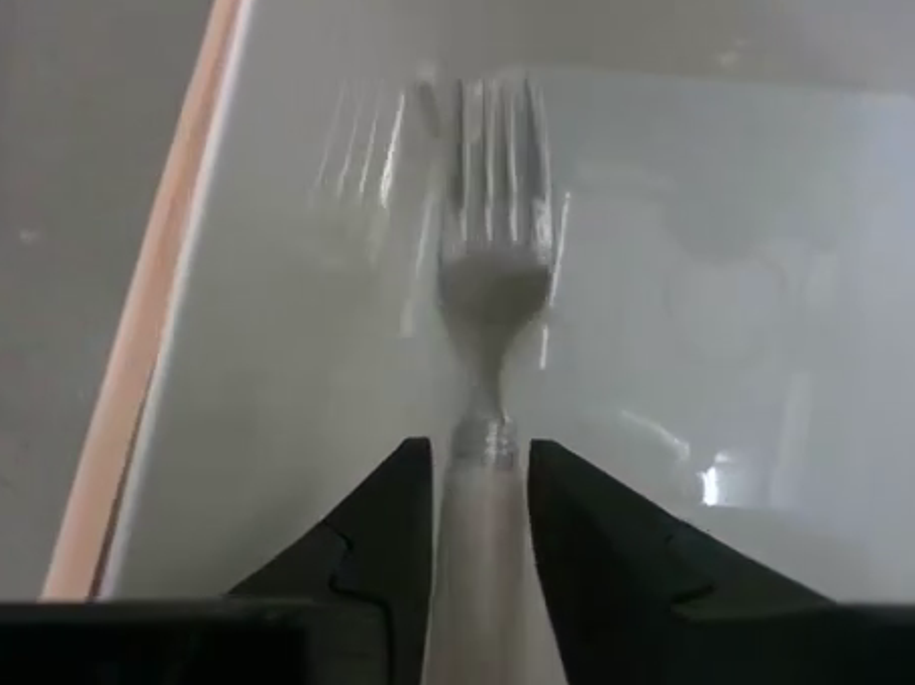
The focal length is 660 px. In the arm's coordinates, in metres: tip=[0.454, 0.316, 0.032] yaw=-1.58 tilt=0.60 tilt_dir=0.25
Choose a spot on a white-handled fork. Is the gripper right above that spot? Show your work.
White-handled fork: pixel (491, 285)
Where the gripper would land: (486, 468)
Gap right in the picture ≈ 0.002 m
Gap up in the picture ≈ 0.033 m
Picture right, in the arm's axes = (cos(yaw), sin(yaw)) = (cos(-1.58), sin(-1.58)) = (-0.009, -1.000)
Picture up, in the arm's axes = (-sin(yaw), cos(yaw)) = (1.000, -0.009)
Move = gap right · picture right + gap up · picture up = 0.002 · (-0.009, -1.000) + 0.033 · (1.000, -0.009) = (0.033, -0.002) m
Goal = tip + move = (0.454, 0.316) + (0.033, -0.002) = (0.487, 0.314) m
Length of the move = √(0.033² + (-0.002)²) = 0.033 m
Lined up (within 0.02 m)? 0.033 ≥ 0.02, so no
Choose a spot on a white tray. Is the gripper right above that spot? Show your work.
White tray: pixel (821, 245)
Where the gripper would land: (486, 468)
Gap right in the picture ≈ 0.063 m
Gap up in the picture ≈ 0.041 m
Picture right, in the arm's axes = (cos(yaw), sin(yaw)) = (cos(-1.58), sin(-1.58)) = (-0.009, -1.000)
Picture up, in the arm's axes = (-sin(yaw), cos(yaw)) = (1.000, -0.009)
Move = gap right · picture right + gap up · picture up = 0.063 · (-0.009, -1.000) + 0.041 · (1.000, -0.009) = (0.040, -0.063) m
Goal = tip + move = (0.454, 0.316) + (0.040, -0.063) = (0.494, 0.253) m
Length of the move = √(0.040² + (-0.063)²) = 0.075 m
Lined up (within 0.02 m)? 0.075 ≥ 0.02, so no
